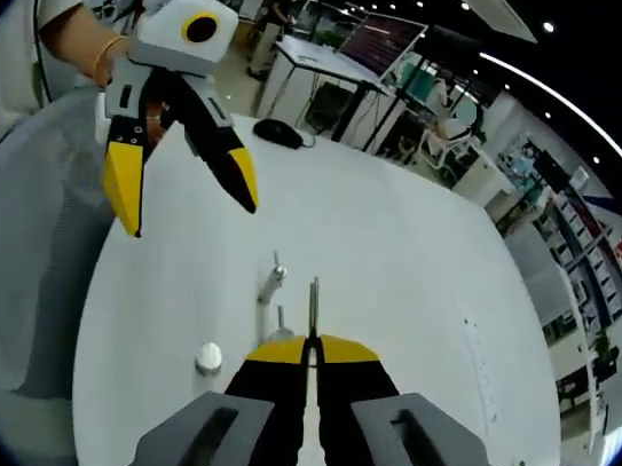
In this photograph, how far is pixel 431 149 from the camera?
80.97 inches

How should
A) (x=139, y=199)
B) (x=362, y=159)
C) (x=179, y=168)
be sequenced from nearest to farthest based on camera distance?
(x=139, y=199), (x=179, y=168), (x=362, y=159)

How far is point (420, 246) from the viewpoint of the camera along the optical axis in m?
0.460

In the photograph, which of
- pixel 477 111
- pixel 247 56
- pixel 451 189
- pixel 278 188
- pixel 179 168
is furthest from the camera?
pixel 247 56

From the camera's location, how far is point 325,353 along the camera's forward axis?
91 millimetres

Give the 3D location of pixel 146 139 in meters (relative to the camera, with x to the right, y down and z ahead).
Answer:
(-0.090, -0.051, 0.103)

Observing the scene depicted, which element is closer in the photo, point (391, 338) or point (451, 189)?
point (391, 338)

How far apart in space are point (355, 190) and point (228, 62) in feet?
13.186

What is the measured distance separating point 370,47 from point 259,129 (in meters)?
0.481

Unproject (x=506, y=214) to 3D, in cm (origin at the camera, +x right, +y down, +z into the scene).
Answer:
(313.6, -28.1, 294.7)

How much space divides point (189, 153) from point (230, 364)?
32.9 cm

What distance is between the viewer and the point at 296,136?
1.601 ft

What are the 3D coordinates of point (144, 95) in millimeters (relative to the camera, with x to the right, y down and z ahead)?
(-105, -87, 108)

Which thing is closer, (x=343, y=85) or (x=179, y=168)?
(x=179, y=168)

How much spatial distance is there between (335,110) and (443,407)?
8.387 ft

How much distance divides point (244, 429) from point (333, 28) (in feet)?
18.335

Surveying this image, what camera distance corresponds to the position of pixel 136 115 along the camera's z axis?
0.101m

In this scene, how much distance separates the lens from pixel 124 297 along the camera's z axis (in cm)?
18.8

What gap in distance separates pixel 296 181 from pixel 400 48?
1.613 ft

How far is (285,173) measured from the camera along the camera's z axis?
0.424 m

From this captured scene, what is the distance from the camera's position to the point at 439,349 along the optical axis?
31.1 cm

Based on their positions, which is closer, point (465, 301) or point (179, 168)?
point (179, 168)

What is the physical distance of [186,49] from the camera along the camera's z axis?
118mm
